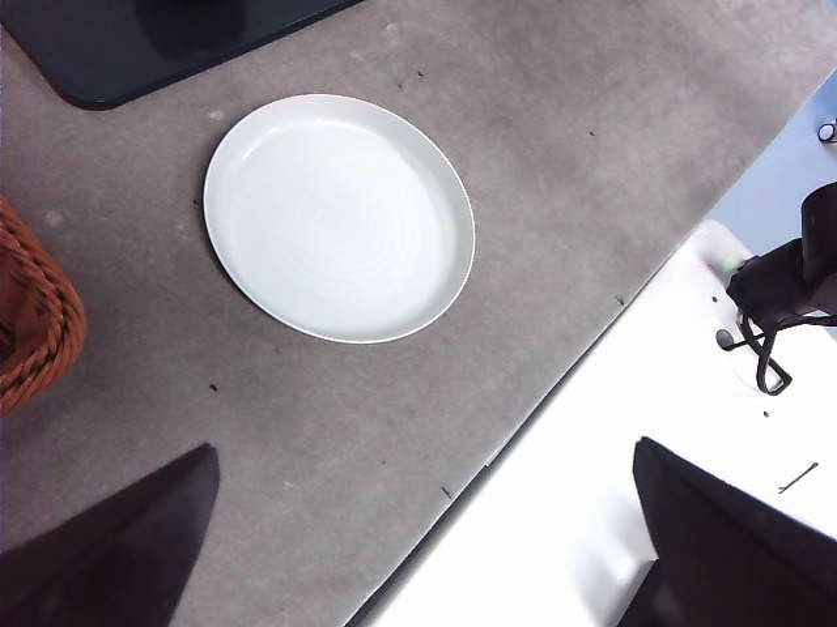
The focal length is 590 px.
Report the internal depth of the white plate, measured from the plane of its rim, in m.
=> about 0.011 meters
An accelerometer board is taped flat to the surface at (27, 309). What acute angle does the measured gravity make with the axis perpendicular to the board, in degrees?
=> about 67 deg
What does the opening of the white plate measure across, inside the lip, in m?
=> about 0.176 meters
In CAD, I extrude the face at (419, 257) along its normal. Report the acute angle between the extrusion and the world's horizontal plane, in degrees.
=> about 90 deg
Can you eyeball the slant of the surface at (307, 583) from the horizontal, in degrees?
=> about 0 deg
